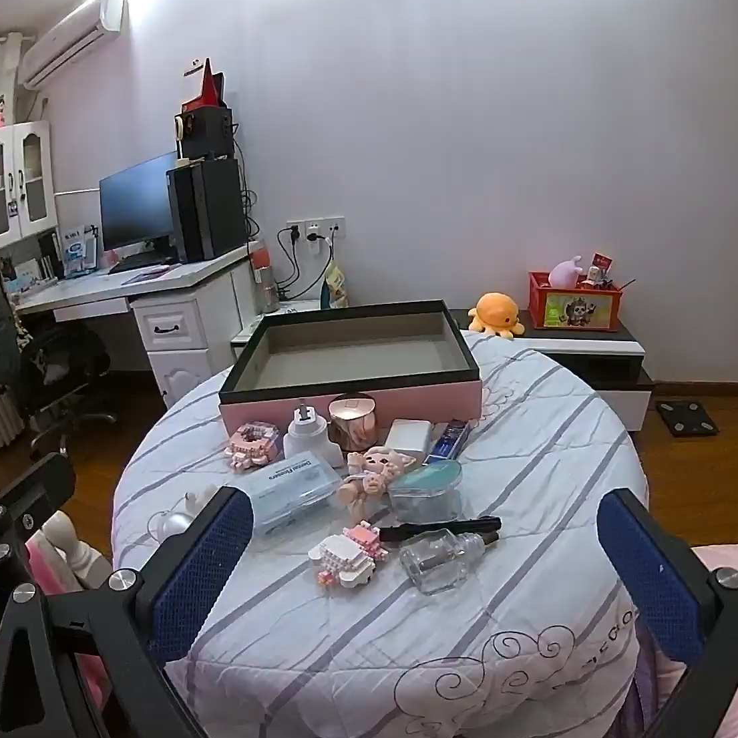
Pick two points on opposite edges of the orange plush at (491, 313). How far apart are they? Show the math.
True size ~ 17.4 cm
Opposite edges: (470, 310), (519, 318)
Size in pixels = sqrt((519 - 470)**2 + (318 - 310)**2) = 50 px
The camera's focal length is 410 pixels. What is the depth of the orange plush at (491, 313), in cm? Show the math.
Distance = focal length * true size / size in pixels = 410 * 17.4 / 50 = 142.7 cm
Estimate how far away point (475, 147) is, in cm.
137.5
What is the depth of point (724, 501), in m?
1.13
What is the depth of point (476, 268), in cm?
159.9
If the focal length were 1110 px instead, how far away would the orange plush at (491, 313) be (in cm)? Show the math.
Distance = focal length * true size / size in pixels = 1110 * 17.4 / 50 = 386.3 cm
